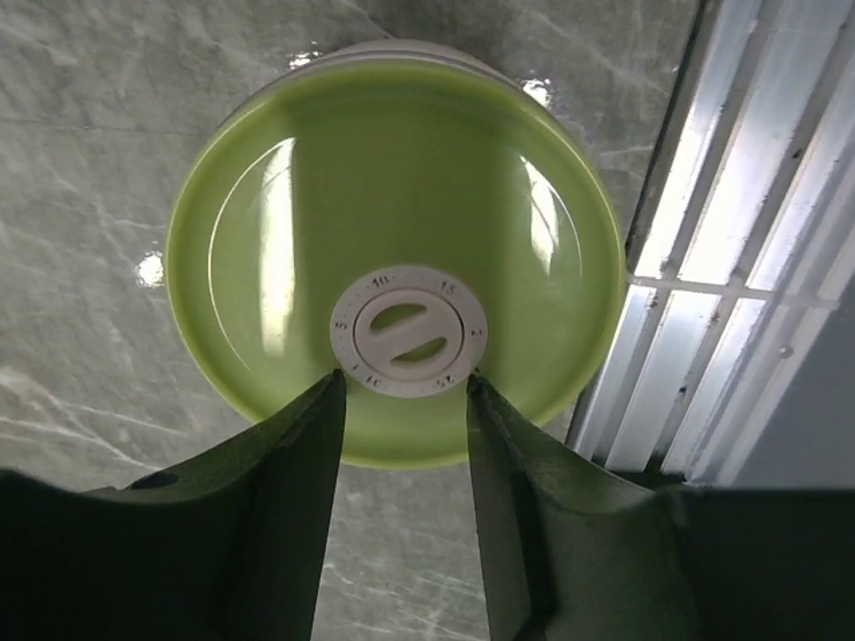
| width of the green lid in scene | 4.3 inches. |
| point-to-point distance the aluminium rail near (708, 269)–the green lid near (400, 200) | 5.8 inches. |
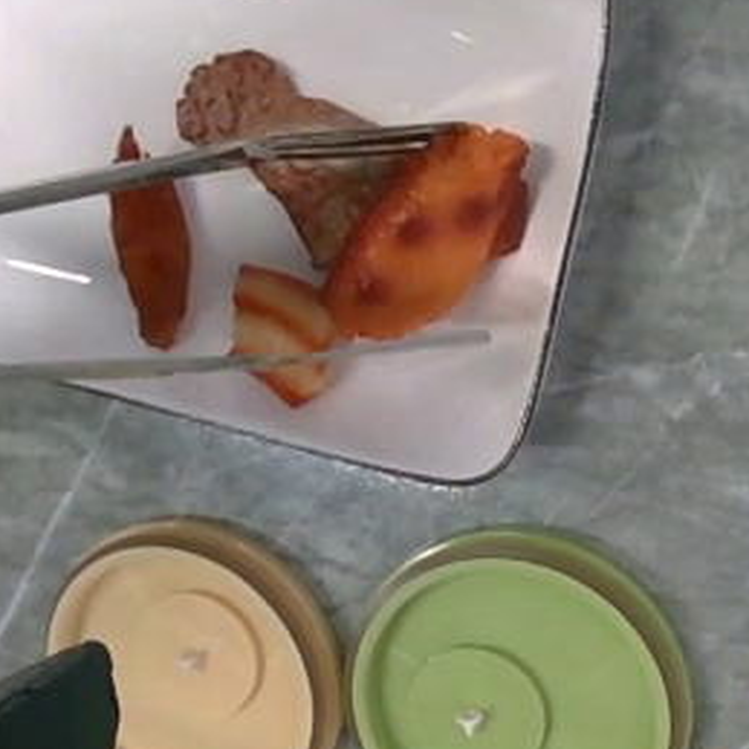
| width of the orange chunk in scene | 1.4 inches. |
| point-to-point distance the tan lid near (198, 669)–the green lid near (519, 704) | 4.5 inches. |
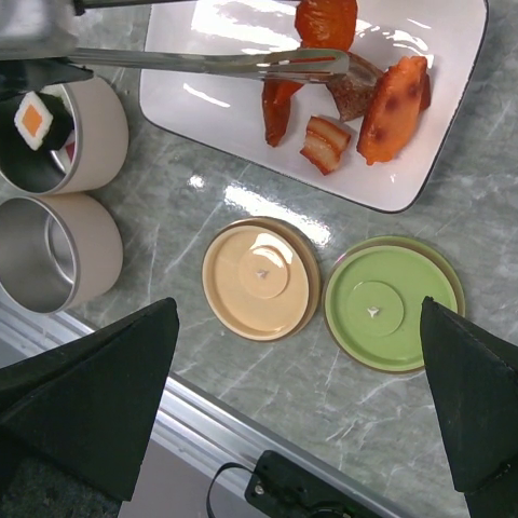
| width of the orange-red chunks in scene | 1.4 inches. |
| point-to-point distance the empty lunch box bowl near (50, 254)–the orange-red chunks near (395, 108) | 15.7 inches. |
